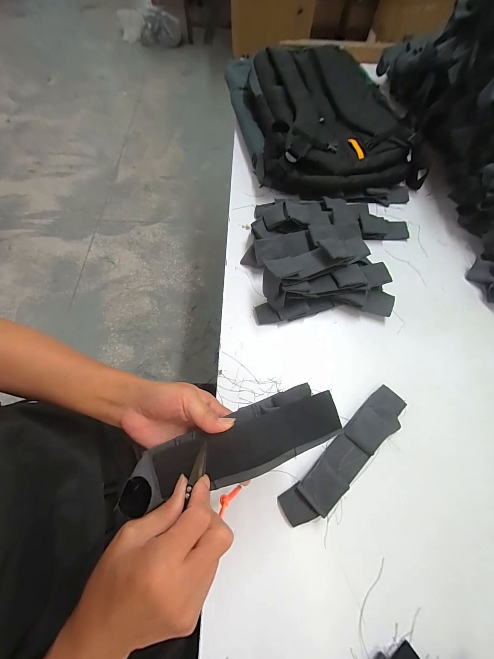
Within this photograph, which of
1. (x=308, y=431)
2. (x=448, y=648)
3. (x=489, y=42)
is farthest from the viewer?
(x=489, y=42)

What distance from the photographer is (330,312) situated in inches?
17.91

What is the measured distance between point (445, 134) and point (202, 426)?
2.628 ft

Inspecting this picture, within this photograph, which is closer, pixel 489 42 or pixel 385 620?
pixel 385 620

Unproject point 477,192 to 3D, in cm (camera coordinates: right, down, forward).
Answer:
(43.1, -25.6, 48.6)

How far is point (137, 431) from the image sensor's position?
0.247 meters

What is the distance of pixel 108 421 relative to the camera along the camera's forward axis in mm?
256

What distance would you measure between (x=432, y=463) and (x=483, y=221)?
46.7 centimetres

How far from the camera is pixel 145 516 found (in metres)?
0.201

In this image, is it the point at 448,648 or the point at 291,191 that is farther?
the point at 291,191

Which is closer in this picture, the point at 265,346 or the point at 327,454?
the point at 327,454

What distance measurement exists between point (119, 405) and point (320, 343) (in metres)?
0.312

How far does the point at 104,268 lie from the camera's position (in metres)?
1.528

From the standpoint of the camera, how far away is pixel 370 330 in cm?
44.5

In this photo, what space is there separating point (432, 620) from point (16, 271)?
2.242 m

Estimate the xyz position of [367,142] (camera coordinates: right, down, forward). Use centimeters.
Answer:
(25.3, -39.2, 54.6)

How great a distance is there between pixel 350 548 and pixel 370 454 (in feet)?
0.378

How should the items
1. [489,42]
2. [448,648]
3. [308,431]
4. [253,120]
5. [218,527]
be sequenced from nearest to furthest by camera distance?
1. [218,527]
2. [308,431]
3. [448,648]
4. [489,42]
5. [253,120]

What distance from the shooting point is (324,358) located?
0.424 meters

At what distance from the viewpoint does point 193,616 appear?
174 millimetres

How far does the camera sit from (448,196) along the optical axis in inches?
22.81

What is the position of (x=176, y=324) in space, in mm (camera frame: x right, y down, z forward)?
(-357, -24, 1319)

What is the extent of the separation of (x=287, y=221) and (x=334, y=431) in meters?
0.357
